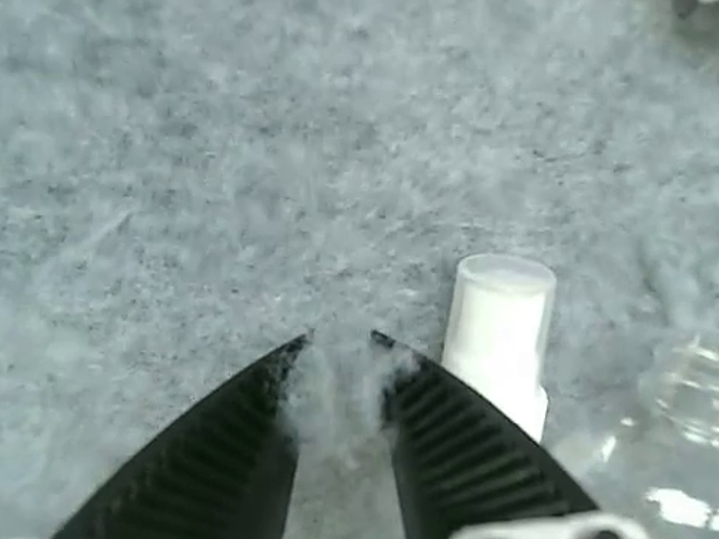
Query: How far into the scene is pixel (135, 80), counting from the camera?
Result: 12cm
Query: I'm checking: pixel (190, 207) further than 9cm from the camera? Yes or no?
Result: yes
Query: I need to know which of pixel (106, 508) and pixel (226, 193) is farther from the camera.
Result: pixel (226, 193)
